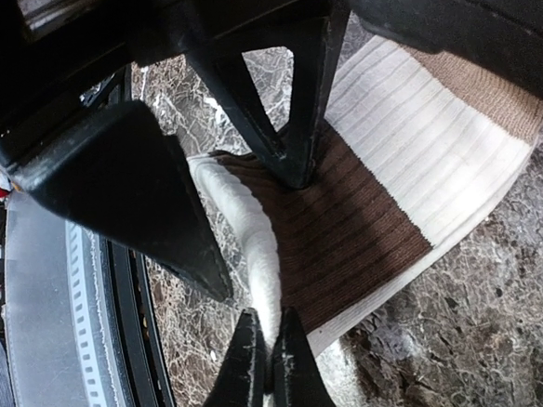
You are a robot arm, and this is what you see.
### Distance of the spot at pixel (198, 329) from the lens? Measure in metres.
I'd say 0.155 m.

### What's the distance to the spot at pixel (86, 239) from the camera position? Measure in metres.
Close to 0.238 m.

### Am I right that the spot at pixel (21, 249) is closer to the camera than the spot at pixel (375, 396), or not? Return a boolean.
False

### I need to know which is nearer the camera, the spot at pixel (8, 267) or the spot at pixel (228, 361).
Looks like the spot at pixel (228, 361).

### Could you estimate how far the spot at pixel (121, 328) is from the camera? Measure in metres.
Depth: 0.196 m.

